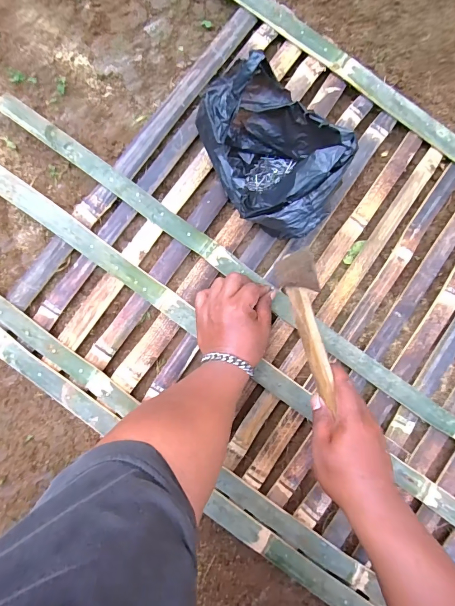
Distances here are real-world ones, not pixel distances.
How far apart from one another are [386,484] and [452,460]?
0.766 ft

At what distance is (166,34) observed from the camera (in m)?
0.544

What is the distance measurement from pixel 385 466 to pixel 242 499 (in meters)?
0.208

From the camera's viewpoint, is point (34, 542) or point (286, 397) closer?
point (34, 542)

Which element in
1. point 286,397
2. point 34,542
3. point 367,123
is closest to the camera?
point 34,542

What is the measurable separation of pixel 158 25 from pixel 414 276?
0.549 m

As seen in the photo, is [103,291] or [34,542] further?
[103,291]

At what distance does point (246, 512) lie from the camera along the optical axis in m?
0.467

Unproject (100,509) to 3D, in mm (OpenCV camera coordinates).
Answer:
(-67, 110, 186)

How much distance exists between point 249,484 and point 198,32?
67.7 centimetres

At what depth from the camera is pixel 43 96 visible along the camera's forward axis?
0.543 metres

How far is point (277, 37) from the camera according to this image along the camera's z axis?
53.1cm

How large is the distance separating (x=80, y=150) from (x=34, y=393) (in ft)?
1.139

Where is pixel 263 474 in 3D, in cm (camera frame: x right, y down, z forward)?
(4.8, 23.5, 47.8)

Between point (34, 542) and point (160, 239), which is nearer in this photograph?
point (34, 542)

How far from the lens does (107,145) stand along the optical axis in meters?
0.526

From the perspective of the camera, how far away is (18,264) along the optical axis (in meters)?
0.504

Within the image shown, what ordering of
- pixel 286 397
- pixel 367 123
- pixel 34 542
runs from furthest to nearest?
pixel 367 123
pixel 286 397
pixel 34 542

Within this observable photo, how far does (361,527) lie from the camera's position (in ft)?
1.088

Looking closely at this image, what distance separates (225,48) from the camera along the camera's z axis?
527 mm

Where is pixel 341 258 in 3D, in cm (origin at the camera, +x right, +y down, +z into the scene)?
(16.5, -6.5, 50.9)

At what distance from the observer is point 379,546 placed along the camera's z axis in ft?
1.042

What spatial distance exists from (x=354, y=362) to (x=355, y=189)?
25.9 cm
